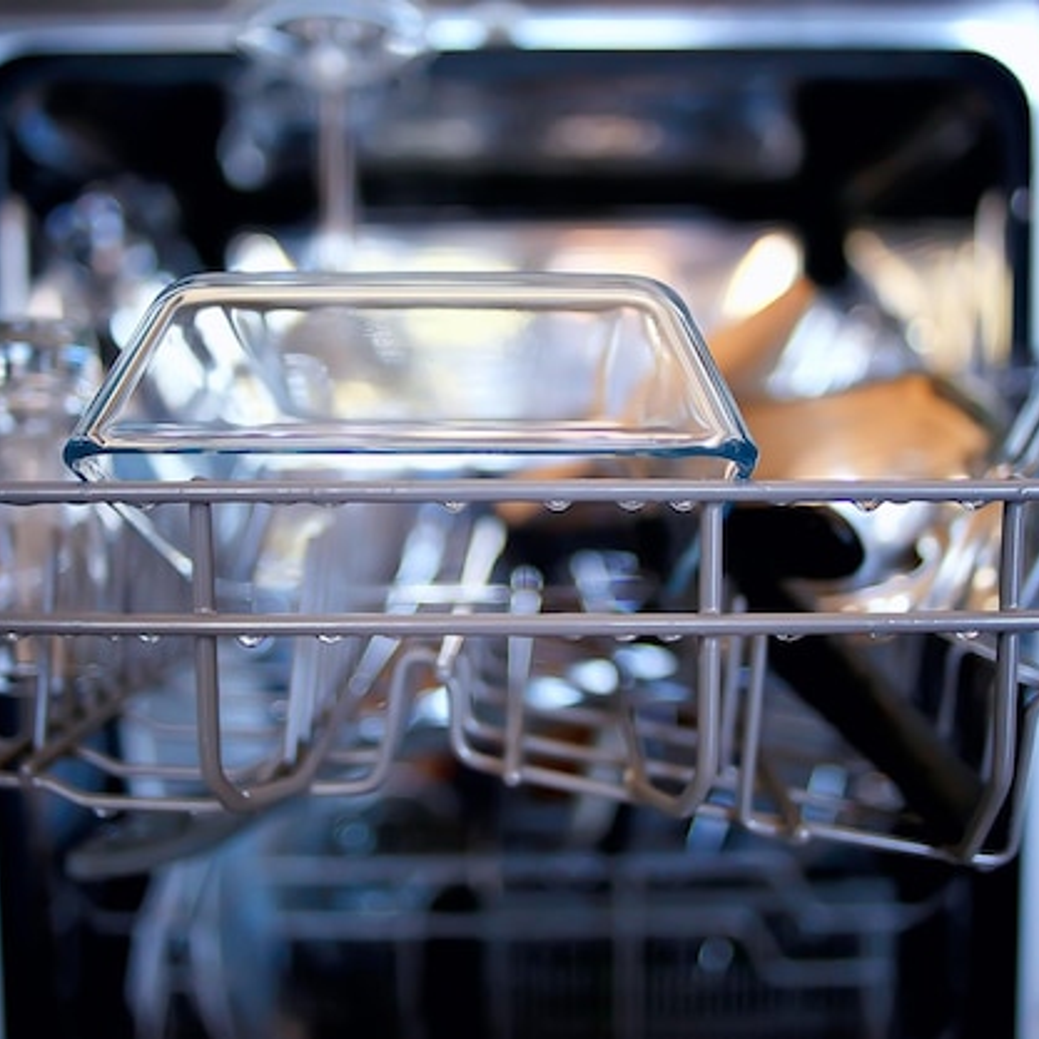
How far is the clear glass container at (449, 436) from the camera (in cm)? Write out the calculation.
Opposite edges: (64, 458), (754, 458)
True span ≈ 25.7 cm
Apparent span = 754 - 64 = 690 px
Focal length ≈ 1080 px
Depth = focal length × true span / apparent span = 1080 × 25.7 / 690 = 40.2 cm
